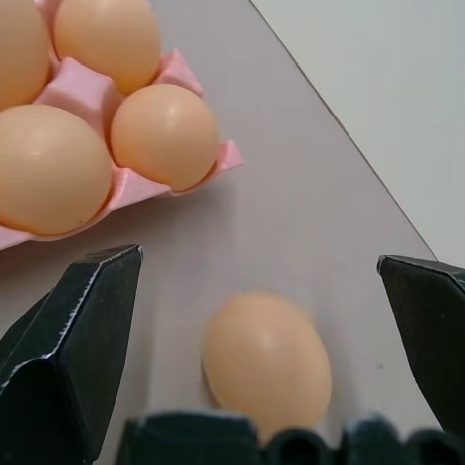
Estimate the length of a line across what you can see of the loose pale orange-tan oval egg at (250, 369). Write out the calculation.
Physical size ≈ 4.0 cm
Edges: (207, 382), (324, 347)
Size in the image = sqrt((324 - 207)^2 + (382 - 347)^2) = 122 px
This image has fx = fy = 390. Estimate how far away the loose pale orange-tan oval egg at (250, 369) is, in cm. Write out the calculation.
Distance = focal length * physical size / size in the image = 390 * 4.0 / 122 = 12.8 cm
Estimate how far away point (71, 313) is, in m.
0.06
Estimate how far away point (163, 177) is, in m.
0.14
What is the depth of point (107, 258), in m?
0.08
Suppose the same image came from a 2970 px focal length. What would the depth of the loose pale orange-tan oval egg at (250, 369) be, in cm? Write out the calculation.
Distance = focal length * physical size / size in the image = 2970 * 4.0 / 122 = 97.4 cm
